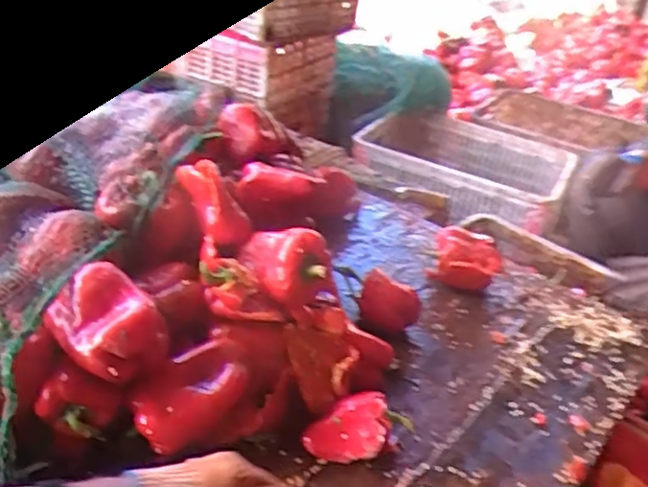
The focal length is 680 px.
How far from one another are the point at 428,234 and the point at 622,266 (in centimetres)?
31.9

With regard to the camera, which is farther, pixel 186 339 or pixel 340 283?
pixel 340 283

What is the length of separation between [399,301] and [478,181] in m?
0.74

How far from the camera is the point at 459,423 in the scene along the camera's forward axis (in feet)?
2.66

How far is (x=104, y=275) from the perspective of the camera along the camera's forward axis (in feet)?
2.24

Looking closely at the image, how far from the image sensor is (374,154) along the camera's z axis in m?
1.71

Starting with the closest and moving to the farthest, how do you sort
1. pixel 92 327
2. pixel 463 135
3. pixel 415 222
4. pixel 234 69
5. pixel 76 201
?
pixel 92 327, pixel 76 201, pixel 415 222, pixel 234 69, pixel 463 135

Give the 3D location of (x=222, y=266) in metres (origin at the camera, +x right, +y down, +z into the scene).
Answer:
(-0.115, 0.027, 0.769)

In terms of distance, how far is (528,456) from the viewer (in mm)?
781

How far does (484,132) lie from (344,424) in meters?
1.28

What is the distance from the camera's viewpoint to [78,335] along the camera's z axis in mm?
650

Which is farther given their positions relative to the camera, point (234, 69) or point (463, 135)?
point (463, 135)

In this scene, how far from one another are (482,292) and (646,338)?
245 mm

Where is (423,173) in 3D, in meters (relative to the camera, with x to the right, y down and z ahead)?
(0.244, -0.173, 1.659)

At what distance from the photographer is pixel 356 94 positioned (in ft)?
6.33

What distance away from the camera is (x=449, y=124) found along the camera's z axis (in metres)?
1.92

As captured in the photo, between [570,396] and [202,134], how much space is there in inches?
24.03

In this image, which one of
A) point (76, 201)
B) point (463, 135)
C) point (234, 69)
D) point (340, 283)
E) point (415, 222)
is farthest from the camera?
point (463, 135)

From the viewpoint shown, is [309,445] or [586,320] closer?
[309,445]

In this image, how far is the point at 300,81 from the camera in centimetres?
183.1

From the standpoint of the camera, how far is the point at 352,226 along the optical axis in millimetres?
1213

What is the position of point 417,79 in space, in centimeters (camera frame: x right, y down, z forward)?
(26.7, -47.0, 193.1)

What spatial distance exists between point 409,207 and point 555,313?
38.1 cm
